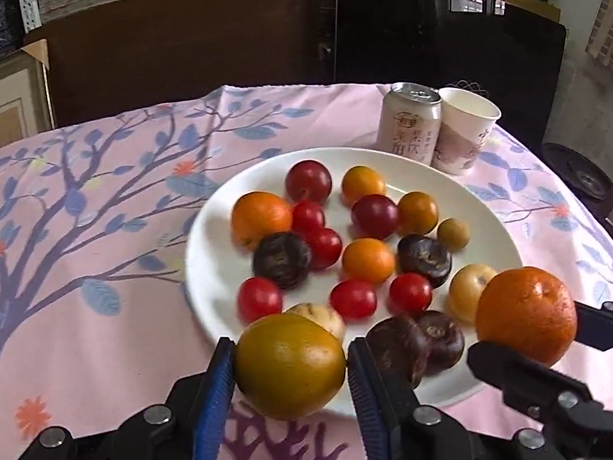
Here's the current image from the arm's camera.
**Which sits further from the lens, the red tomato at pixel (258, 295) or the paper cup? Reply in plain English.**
Between the paper cup and the red tomato at pixel (258, 295), the greater distance from the camera belongs to the paper cup.

